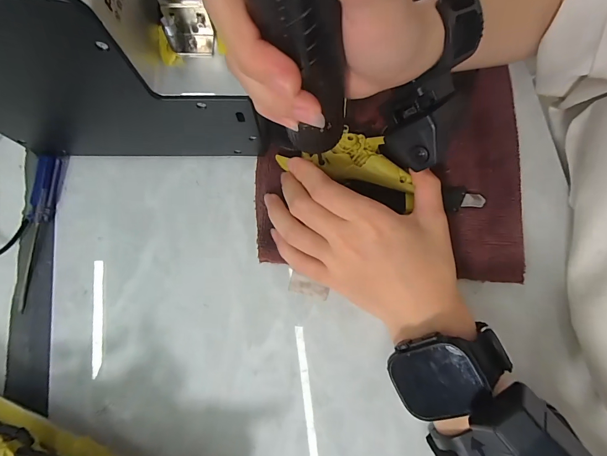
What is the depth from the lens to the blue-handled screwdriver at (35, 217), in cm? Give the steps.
Edges: (52, 156), (20, 311)
Real size parallel to the image plane: about 12.0 cm
Apparent size = sqrt((52 - 20)^2 + (311 - 156)^2) = 158 px
Focal length: about 340 px
Distance = focal length * real size / apparent size = 340 * 12.0 / 158 = 25.8 cm
